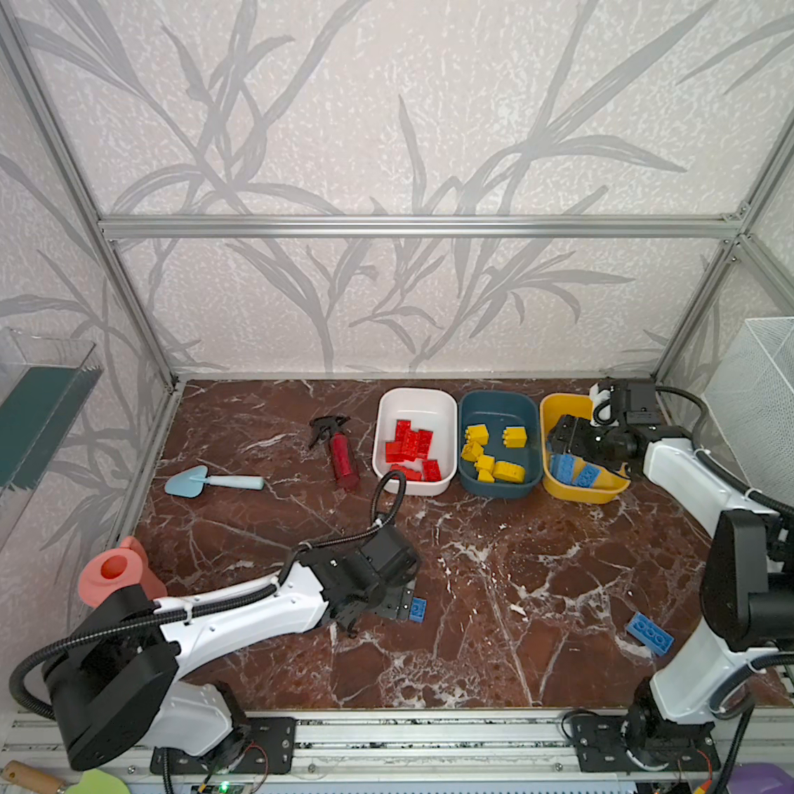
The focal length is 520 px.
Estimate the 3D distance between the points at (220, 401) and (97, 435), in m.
0.268
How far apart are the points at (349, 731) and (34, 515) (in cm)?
59.9
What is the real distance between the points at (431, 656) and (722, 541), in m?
0.495
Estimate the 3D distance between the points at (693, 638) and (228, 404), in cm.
97.8
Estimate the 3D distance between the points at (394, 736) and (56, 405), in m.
0.666
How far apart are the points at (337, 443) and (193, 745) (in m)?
0.588
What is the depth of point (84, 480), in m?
0.952
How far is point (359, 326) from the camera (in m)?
1.167
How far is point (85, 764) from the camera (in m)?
0.421
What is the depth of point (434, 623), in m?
0.872
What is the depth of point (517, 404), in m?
1.094
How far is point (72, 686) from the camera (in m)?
0.440
